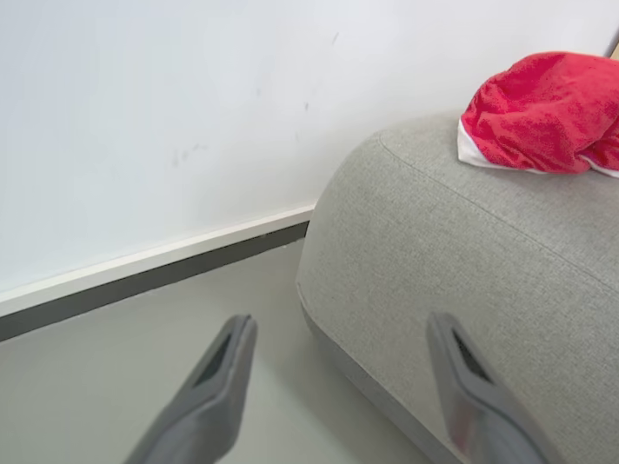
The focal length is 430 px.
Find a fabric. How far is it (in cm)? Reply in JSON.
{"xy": [557, 121], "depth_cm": 33.1}
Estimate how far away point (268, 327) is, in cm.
63.9
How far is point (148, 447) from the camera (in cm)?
7.0
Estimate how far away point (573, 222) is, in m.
0.34
